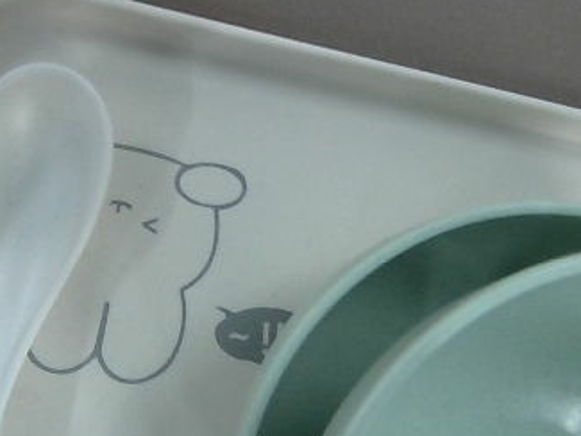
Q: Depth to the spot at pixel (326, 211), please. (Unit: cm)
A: 23.2 centimetres.
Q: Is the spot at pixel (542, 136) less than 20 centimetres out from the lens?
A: No.
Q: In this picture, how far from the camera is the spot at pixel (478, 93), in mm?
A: 235 millimetres.
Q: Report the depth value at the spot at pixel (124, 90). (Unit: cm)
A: 21.6 centimetres.
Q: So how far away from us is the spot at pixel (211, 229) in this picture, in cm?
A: 22.5 centimetres.
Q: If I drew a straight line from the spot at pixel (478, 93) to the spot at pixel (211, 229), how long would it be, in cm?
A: 8.3 centimetres.
